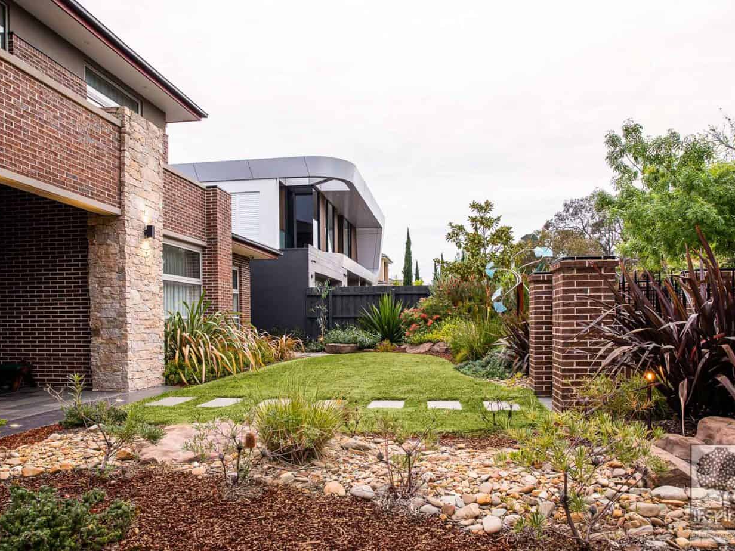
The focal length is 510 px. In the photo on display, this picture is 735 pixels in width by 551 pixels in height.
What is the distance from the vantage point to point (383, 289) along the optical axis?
15.1 m

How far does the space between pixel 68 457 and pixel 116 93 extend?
809 cm

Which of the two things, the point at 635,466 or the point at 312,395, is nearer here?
the point at 635,466

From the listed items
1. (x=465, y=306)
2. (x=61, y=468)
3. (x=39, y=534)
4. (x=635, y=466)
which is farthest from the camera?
(x=465, y=306)

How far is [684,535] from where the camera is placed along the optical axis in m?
2.31

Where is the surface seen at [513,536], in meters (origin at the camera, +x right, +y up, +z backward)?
(0.65, -1.17, -2.32)

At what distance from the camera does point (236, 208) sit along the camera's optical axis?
17.5 metres

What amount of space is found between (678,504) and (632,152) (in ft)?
70.7

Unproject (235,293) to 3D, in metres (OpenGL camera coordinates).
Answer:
(-3.38, -0.45, -13.06)

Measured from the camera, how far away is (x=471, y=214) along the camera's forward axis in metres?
13.6

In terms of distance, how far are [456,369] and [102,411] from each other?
5565 millimetres

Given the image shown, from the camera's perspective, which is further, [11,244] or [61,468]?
[11,244]

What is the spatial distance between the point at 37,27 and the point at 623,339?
878 centimetres

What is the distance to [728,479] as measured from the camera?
2795mm

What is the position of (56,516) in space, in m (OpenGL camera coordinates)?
(-1.30, -1.01, -2.12)

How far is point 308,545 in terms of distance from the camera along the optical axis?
2.25m

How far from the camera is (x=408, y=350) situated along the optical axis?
1228cm

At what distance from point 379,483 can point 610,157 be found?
2400 cm

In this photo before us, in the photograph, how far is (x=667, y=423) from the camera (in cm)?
386

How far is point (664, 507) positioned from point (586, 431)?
0.58m

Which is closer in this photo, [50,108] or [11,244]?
[50,108]

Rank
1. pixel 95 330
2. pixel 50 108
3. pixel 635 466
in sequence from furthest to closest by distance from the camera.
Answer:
pixel 95 330 > pixel 50 108 > pixel 635 466

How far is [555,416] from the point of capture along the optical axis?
2784mm
